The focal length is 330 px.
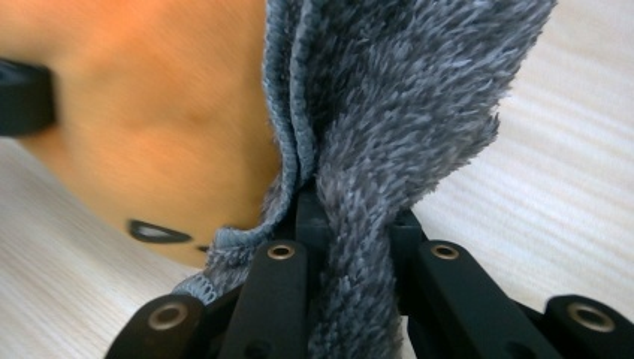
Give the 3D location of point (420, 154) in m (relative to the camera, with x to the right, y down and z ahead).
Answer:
(0.024, -0.006, 0.075)

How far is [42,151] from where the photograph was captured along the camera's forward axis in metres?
0.11

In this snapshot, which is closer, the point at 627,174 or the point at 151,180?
the point at 151,180

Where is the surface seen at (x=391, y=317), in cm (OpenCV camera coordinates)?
(1.8, 3.3, 7.6)

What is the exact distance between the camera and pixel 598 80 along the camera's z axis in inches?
7.24

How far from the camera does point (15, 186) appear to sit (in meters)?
0.17

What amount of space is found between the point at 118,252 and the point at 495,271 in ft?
0.59

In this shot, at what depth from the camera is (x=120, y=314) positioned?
0.15 meters

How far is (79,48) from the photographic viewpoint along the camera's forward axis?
0.09 m

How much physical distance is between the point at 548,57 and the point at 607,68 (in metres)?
0.03

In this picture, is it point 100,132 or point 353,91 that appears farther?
point 100,132

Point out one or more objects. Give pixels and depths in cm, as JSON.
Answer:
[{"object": "grey fleece", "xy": [402, 96], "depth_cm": 7.4}]

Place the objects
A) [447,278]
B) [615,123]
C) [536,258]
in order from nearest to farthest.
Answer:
[447,278] < [536,258] < [615,123]

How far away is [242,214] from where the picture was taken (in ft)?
0.33

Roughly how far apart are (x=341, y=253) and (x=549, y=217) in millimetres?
137

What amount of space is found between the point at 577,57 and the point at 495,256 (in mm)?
133

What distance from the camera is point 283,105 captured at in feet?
0.28

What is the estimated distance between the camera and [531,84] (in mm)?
184
